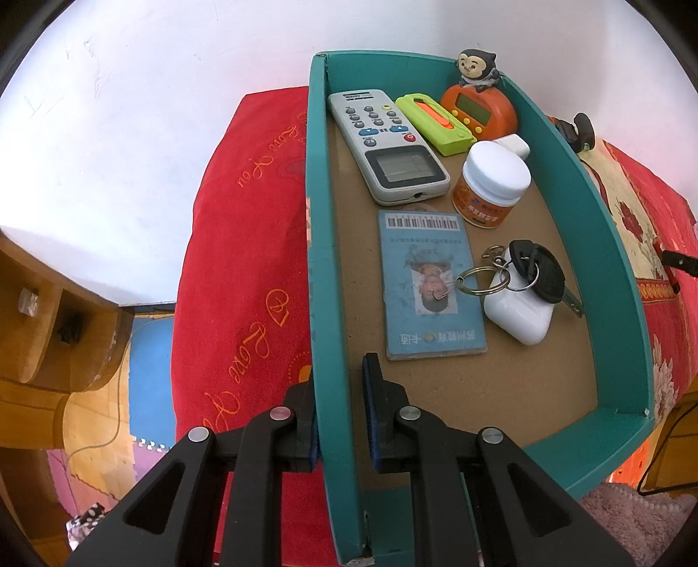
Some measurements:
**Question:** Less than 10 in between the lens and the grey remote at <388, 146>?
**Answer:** yes

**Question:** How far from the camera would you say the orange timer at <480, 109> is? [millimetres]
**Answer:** Around 158 mm.

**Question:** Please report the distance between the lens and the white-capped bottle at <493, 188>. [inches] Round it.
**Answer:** 5 in from the camera.

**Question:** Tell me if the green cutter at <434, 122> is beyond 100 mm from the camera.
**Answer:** yes

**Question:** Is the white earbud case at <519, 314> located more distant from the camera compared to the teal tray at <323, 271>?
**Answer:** yes

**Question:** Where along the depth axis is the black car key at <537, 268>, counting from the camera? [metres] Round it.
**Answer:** The black car key at <537, 268> sits about 0.11 m away.

